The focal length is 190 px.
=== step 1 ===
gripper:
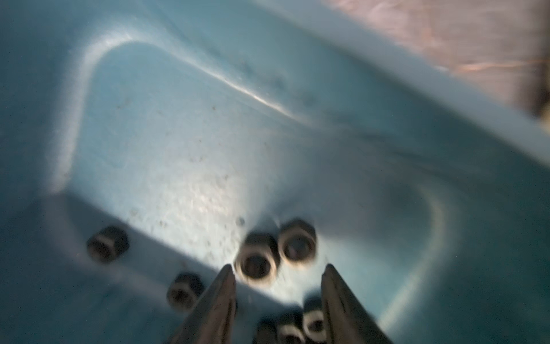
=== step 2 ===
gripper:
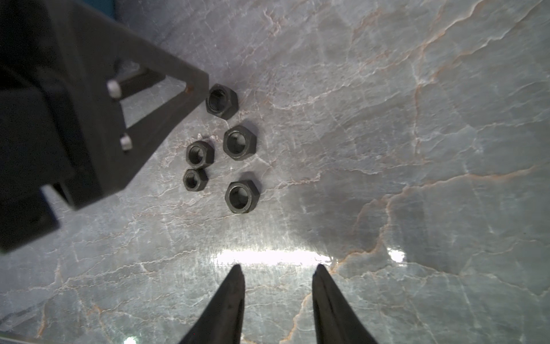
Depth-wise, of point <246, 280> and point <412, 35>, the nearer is point <412, 35>.
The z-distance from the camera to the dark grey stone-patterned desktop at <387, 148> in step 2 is 5 inches.
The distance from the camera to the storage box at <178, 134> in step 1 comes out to 4 inches.
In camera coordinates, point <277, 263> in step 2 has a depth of 6 inches.
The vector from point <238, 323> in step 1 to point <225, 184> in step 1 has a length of 3 inches.
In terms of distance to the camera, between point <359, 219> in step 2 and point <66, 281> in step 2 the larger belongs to point <66, 281> in step 2.
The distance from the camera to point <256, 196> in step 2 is 6 inches.
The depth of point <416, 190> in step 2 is 5 inches.
